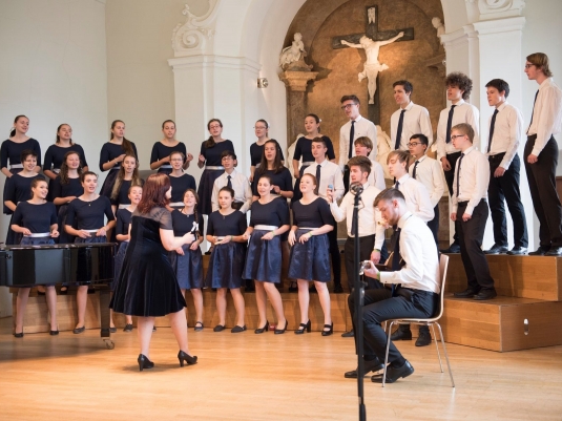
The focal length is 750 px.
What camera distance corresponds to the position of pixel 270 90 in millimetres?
11062

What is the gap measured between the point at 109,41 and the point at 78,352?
5.92 metres

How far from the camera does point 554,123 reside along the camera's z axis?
596 centimetres

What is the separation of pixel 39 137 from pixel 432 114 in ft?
17.3

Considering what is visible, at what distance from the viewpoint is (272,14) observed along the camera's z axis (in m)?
10.7

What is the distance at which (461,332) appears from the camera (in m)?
6.27

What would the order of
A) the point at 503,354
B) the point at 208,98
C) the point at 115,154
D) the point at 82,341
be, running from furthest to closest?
the point at 208,98 > the point at 115,154 > the point at 82,341 > the point at 503,354

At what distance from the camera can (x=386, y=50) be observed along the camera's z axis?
35.7 ft

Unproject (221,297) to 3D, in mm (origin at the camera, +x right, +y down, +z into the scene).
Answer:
(-601, 875, 7521)

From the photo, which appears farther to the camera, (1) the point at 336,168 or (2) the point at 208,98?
(2) the point at 208,98

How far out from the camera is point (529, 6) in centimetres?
877

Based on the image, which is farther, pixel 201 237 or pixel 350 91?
pixel 350 91

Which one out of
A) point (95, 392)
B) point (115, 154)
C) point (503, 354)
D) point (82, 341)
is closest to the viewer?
point (95, 392)

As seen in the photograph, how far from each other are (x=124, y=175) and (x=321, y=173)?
2159 mm

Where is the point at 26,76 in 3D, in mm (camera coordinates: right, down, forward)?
(-3212, -1699, 9465)

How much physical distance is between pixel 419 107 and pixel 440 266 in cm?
259

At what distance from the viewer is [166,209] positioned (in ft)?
17.8

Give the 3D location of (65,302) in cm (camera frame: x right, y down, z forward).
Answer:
(-225, 96, 782)

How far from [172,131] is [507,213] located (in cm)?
399

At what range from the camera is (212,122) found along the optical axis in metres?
8.22

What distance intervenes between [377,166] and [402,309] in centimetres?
239

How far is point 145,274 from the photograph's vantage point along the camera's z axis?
17.8ft

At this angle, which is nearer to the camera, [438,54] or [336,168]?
[336,168]
